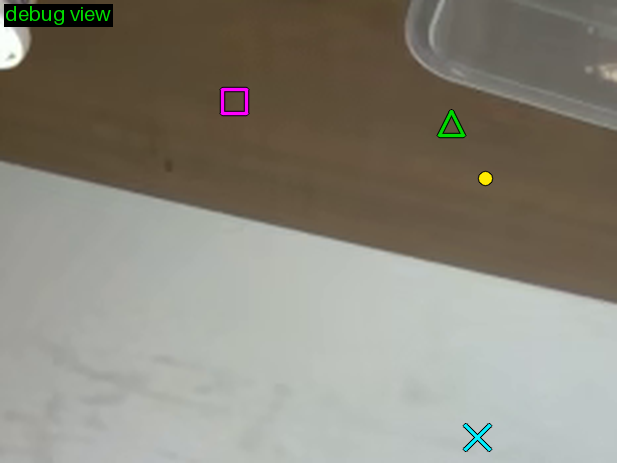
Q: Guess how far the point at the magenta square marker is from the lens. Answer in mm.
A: 492mm
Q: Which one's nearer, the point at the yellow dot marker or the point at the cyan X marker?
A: the point at the yellow dot marker
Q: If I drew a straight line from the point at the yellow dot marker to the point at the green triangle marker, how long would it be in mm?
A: 60mm
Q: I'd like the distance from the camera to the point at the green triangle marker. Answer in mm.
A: 456mm
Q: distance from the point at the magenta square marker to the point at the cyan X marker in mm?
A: 277mm
